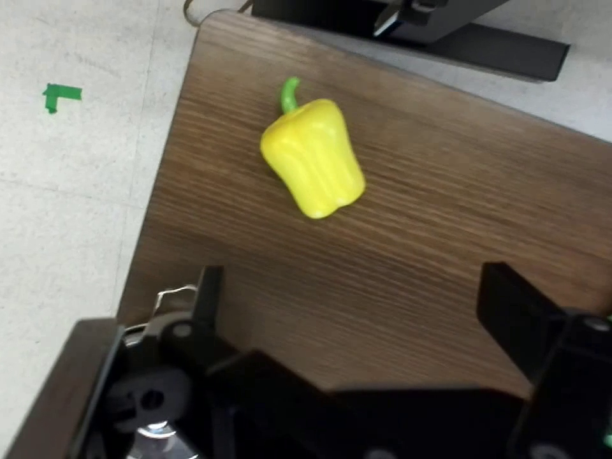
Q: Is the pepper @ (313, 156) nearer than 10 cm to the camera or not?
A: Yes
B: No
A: B
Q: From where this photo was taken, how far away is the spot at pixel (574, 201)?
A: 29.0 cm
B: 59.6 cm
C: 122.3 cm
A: A
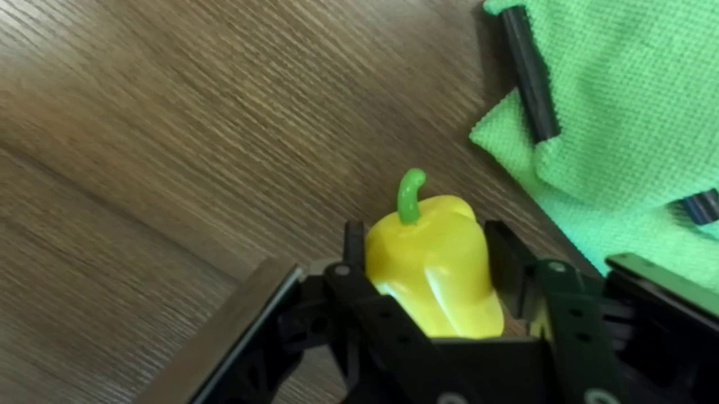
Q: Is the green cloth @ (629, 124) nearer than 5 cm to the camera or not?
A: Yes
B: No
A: B
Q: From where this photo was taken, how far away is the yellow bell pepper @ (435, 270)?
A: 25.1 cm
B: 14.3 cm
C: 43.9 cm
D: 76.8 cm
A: B
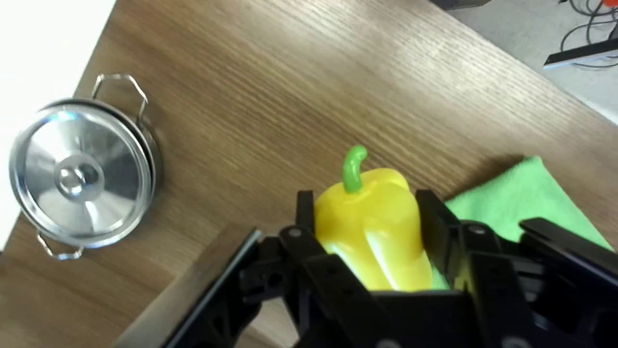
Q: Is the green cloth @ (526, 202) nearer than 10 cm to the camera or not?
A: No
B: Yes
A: A
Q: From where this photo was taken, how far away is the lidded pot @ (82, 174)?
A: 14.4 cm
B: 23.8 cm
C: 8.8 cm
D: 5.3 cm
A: B
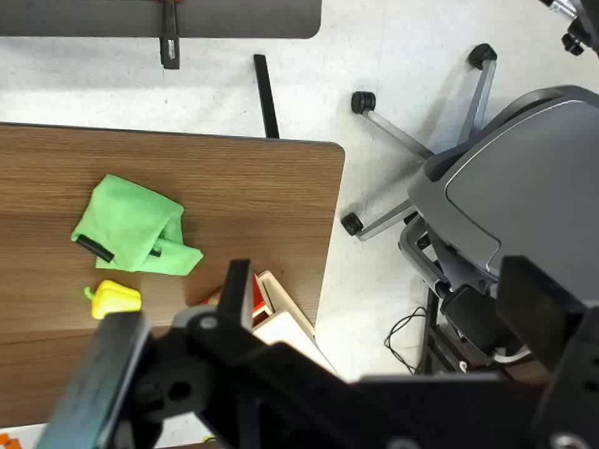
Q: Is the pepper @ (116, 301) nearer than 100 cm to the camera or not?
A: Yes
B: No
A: A
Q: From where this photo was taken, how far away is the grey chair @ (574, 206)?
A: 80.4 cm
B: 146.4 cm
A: A
